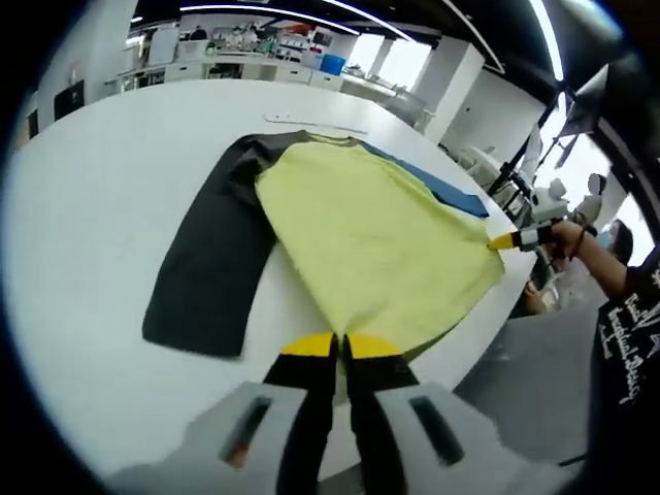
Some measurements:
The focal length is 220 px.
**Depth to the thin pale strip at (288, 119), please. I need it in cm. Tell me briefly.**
The camera is separated from the thin pale strip at (288, 119) by 46.2 cm.

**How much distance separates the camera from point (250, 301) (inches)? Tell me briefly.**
Point (250, 301) is at a depth of 6.6 in.

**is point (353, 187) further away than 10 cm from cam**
Yes

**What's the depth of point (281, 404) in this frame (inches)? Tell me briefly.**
The distance between the lens and point (281, 404) is 2.1 in.

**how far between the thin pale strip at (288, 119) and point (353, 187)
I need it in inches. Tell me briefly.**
The straight-line distance between the thin pale strip at (288, 119) and point (353, 187) is 12.7 in.

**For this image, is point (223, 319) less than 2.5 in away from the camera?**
No

